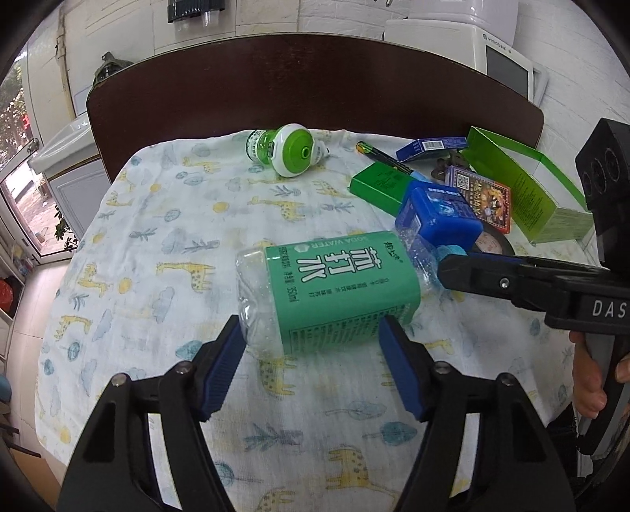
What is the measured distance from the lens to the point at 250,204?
0.233m

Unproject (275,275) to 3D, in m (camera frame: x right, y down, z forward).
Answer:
(-0.020, 0.008, 0.113)

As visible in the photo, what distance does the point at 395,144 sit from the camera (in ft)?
1.056

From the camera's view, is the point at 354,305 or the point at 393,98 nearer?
the point at 354,305

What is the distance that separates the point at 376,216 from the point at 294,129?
12.4 cm

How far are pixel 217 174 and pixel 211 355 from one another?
0.251 meters

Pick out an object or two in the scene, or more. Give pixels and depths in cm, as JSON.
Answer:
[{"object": "giraffe-print cloth", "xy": [165, 244], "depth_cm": 19.4}]

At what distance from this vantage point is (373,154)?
0.986 feet

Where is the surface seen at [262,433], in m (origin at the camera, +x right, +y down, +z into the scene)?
(-0.031, 0.100, 0.109)

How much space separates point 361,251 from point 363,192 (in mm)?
131

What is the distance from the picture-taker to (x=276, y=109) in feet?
0.898

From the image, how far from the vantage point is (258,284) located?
113 mm

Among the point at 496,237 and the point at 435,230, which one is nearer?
the point at 435,230

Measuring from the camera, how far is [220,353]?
0.082 meters

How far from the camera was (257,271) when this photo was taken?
11.7 cm

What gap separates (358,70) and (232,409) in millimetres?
372

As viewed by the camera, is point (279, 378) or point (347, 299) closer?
point (347, 299)

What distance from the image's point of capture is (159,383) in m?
0.060
